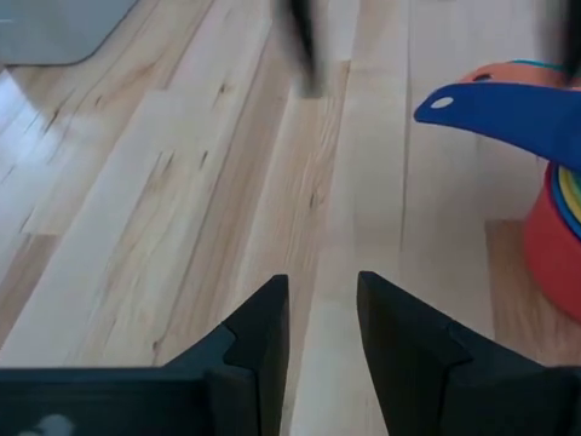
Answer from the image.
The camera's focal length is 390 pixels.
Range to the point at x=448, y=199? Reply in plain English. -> From the viewpoint of this photo, the point at x=448, y=199 is 226 mm away.
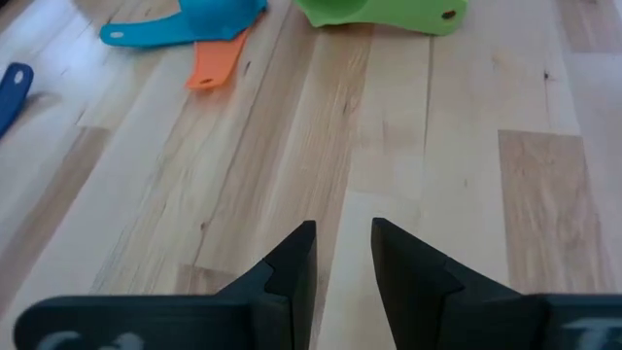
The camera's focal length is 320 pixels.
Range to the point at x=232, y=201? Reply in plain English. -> From the viewpoint of this photo, the point at x=232, y=201 is 192 mm away.
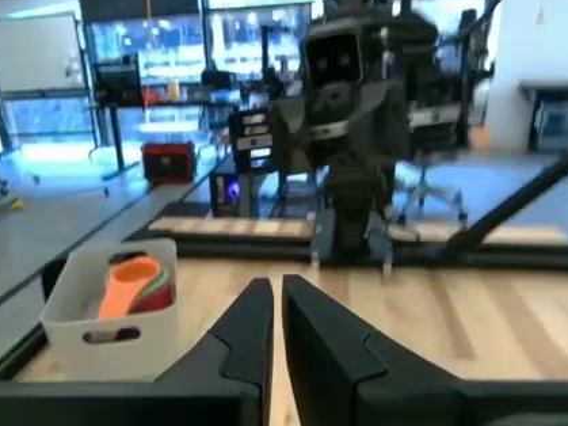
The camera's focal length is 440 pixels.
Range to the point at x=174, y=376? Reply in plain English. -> From the viewpoint of this photo, the point at x=174, y=376 is 59 mm away.
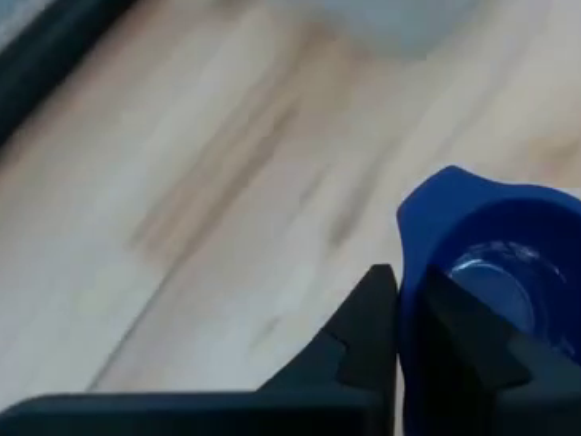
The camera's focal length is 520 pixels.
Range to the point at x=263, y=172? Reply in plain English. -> From the viewpoint of this photo, the point at x=263, y=172 is 218 mm away.
